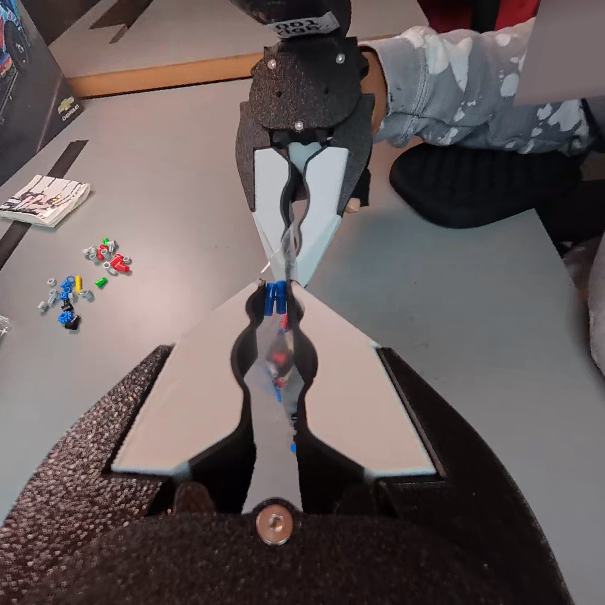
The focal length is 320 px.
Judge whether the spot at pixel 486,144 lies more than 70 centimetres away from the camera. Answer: no
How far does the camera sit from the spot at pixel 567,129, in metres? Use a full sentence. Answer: Looking through the camera, the spot at pixel 567,129 is about 0.334 metres away.
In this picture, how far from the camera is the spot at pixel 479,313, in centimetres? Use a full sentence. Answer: Seen from the camera, the spot at pixel 479,313 lies at a depth of 27.5 centimetres.
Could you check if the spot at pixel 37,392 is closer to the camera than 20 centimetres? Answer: no
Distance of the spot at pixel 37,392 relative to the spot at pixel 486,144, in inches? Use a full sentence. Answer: The real-world distance between the spot at pixel 486,144 and the spot at pixel 37,392 is approximately 19.0 inches.
